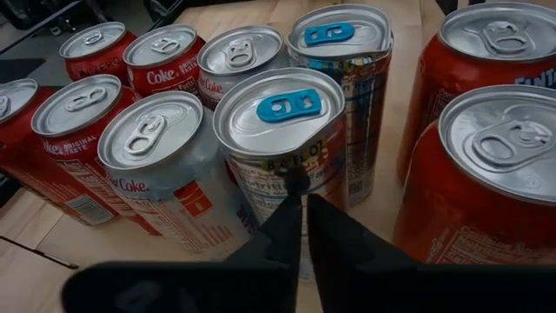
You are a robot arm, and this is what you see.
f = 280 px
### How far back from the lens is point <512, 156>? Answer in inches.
approximately 3.7 in

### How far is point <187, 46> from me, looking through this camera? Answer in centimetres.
approximately 19.1 cm

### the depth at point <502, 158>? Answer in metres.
approximately 0.094 m

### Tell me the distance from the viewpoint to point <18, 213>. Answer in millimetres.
approximately 355 mm

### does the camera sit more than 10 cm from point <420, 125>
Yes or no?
yes

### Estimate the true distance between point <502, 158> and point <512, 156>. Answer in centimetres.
approximately 0.3 cm

